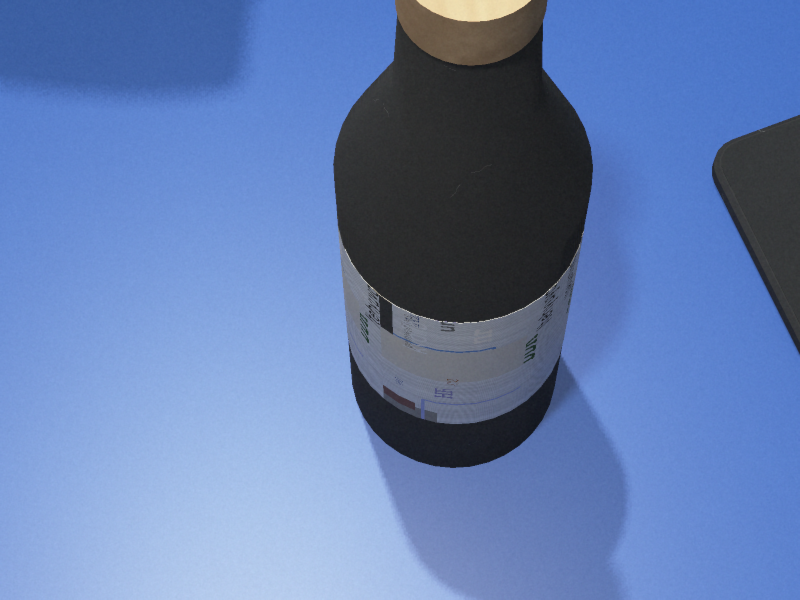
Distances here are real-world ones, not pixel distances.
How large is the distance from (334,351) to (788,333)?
13.4 centimetres

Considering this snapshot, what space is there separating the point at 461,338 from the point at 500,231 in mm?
49

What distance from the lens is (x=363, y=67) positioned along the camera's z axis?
63.9 centimetres

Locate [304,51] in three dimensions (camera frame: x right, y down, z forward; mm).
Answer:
(-30, -78, 642)

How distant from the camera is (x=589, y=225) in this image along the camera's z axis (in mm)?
619

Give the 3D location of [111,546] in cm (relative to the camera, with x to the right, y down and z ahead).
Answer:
(-8.2, 7.0, 58.3)

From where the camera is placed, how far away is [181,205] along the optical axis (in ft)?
2.04

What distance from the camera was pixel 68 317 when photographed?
1.998 ft

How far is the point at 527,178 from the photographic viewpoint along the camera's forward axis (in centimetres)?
44.3

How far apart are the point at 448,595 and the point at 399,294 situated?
0.13 metres

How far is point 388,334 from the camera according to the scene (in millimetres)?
507

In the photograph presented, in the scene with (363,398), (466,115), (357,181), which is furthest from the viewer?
(363,398)

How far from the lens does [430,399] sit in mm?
538

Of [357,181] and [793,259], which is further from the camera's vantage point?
[793,259]

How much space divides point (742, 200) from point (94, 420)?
0.20 m

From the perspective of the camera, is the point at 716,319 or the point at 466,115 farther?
the point at 716,319

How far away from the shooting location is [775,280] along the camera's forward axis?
603 mm

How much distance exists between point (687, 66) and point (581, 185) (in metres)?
0.19

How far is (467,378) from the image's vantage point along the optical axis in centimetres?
52.0

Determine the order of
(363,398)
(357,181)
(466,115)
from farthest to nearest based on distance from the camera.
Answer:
(363,398) → (357,181) → (466,115)

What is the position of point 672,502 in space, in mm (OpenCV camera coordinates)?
(78, 58, 586)

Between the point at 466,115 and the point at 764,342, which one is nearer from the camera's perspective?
the point at 466,115

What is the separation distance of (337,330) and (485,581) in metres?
0.09
